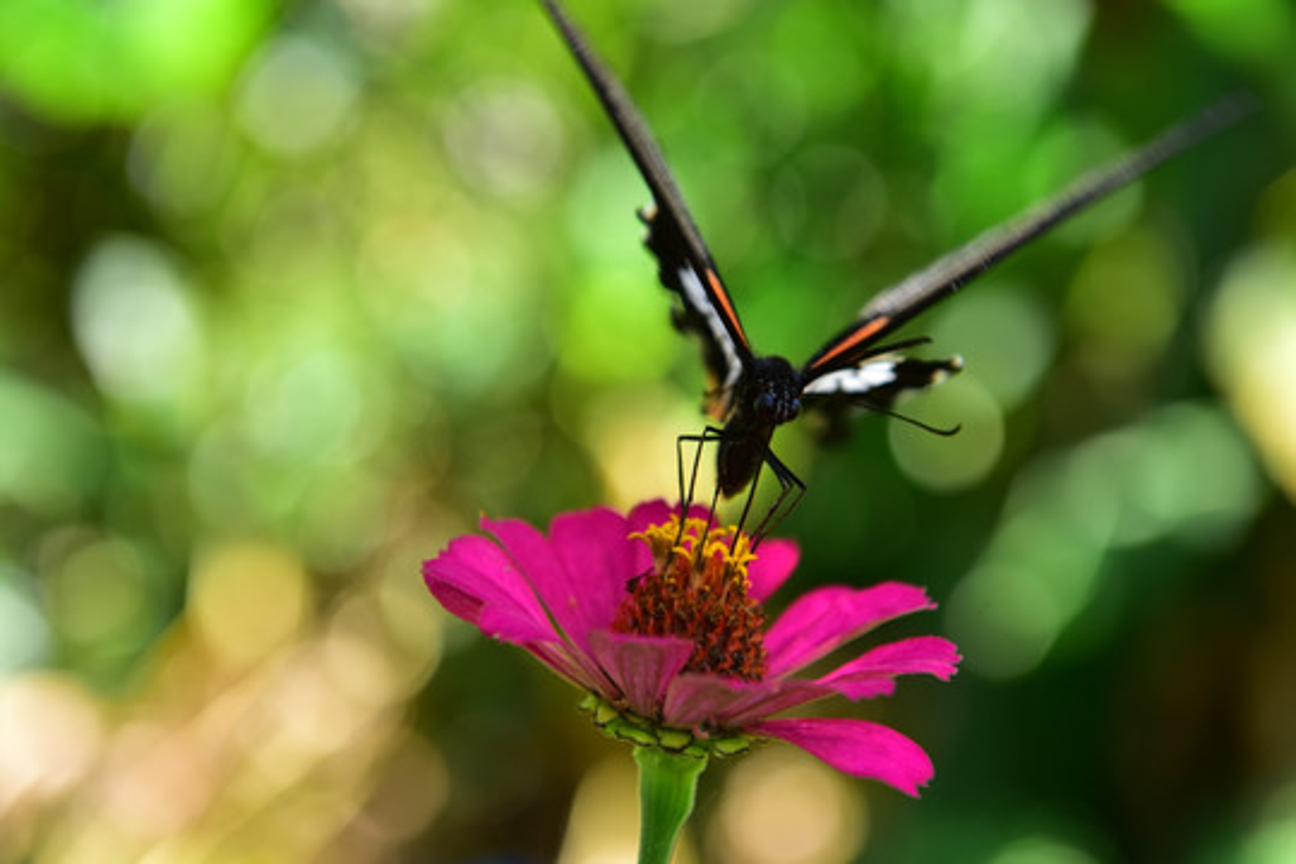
- Can you tell if pixel column 781, row 654 is more than 100 millimeters away from the camera?
= Yes
- depth of the pink petal at column 858, row 750
I need it in millimetres. Digits only.
= 221
- What is the distance between the camera and the flower center? I need it in millimetres. Digits only.
= 249
- Guess how far pixel column 666, row 670 is from the lens. I need it in millimetres. Digits only.
= 221
- How far is pixel column 699, row 577 from me, looking through this camera? I need it in millimetres. Digits only.
= 251
- What is the distance between the pink petal at column 858, row 750 and the flower center at column 699, row 598, measured point to point? I need it in millimetres. Digits only.
= 35
- Judging from the image, how far is pixel column 666, row 670 from pixel column 495, row 534? I need it in millimetres. Digits only.
= 31
